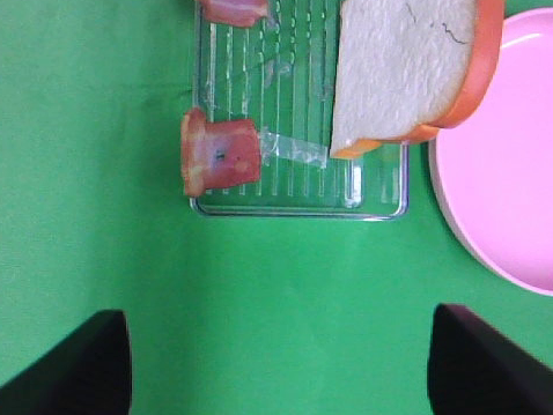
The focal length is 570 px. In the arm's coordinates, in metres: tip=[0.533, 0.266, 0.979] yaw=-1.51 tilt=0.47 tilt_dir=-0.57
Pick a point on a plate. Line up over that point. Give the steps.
Plate: at (540, 179)
Where the gripper would land: (154, 250)
Error right in the picture ≈ 0.285 m
Error up in the picture ≈ 0.053 m
Picture right, in the arm's axes = (cos(yaw), sin(yaw)) = (cos(-1.51), sin(-1.51)) = (0.061, -0.998)
Picture up, in the arm's axes = (-sin(yaw), cos(yaw)) = (0.998, 0.061)
Move = error right × picture right + error up × picture up = 0.285 × (0.061, -0.998) + 0.053 × (0.998, 0.061) = (0.070, -0.281) m
New position = tip + move = (0.533, 0.266) + (0.070, -0.281) = (0.603, -0.015) m
Length of the move = √(0.070² + (-0.281)²) = 0.290 m
Already lined up (within 0.02 m)? 0.290 ≥ 0.02, so no
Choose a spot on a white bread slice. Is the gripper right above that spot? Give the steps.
White bread slice: at (420, 38)
Where the gripper would land: (154, 250)
Error right in the picture ≈ 0.129 m
Error up in the picture ≈ 0.120 m
Picture right, in the arm's axes = (cos(yaw), sin(yaw)) = (cos(-1.51), sin(-1.51)) = (0.061, -0.998)
Picture up, in the arm's axes = (-sin(yaw), cos(yaw)) = (0.998, 0.061)
Move = error right × picture right + error up × picture up = 0.129 × (0.061, -0.998) + 0.120 × (0.998, 0.061) = (0.128, -0.121) m
New position = tip + move = (0.533, 0.266) + (0.128, -0.121) = (0.661, 0.145) m
Length of the move = √(0.128² + (-0.121)²) = 0.176 m
Lined up (within 0.02 m)? 0.176 ≥ 0.02, so no
